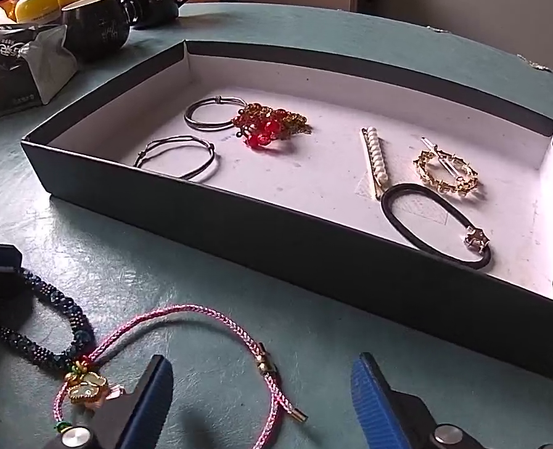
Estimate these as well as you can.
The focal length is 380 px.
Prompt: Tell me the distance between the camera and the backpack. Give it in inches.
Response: This image doesn't seem to have a backpack in it.

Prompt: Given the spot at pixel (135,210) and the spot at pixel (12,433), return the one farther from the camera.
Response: The farther one is the spot at pixel (135,210).

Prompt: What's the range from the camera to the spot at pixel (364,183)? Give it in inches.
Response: Roughly 8.0 inches.

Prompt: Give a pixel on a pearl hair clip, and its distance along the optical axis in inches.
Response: (378,162), 8.2 inches

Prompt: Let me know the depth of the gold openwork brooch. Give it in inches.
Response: Depth: 8.3 inches.

